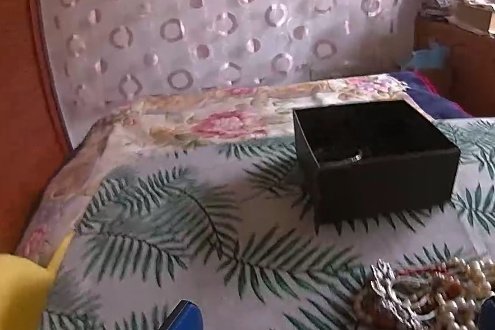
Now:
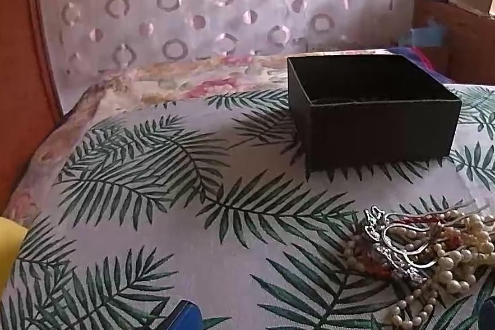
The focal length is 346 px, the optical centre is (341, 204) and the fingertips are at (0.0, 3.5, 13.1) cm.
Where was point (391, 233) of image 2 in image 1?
[396, 285]
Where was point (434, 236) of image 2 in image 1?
[435, 286]
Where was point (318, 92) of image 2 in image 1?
[324, 146]
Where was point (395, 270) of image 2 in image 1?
[399, 322]
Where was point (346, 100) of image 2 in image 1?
[351, 156]
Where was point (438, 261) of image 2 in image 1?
[439, 310]
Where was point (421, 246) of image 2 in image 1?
[424, 297]
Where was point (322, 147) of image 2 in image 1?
[329, 201]
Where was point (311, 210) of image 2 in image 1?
[322, 265]
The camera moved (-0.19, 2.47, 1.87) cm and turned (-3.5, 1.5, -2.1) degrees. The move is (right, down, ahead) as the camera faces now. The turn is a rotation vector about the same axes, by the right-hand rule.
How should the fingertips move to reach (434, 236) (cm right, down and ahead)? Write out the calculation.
Match in image 1: (435, 286)
Lens distortion: too large to triangulate
Estimated depth ≈ 20.8 cm
Right of the camera = (x - centre x) * depth / focal length = (434 - 341) * 20.8 / 346 = 5.6 cm
Down from the camera = (y - centre y) * depth / focal length = (236 - 204) * 20.8 / 346 = 1.9 cm
Offset = (right, down, depth) - fingertips = (5.6, 1.9, 20.8) - (0.0, 3.5, 13.1) = (5.6, -1.6, 7.7) cm
Would closing now pinch that exact spot? no
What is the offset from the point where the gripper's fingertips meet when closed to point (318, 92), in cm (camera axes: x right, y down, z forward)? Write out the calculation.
Match in image 1: (324, 146)
Lens distortion: too large to triangulate
Estimated depth ≈ 34.5 cm
Right of the camera ≈ -2.4 cm
Down from the camera ≈ -11.6 cm
Offset = (right, down, depth) - fingertips = (-2.4, -11.6, 34.5) - (0.0, 3.5, 13.1) = (-2.4, -15.1, 21.4) cm
Would closing now pinch that exact spot? no
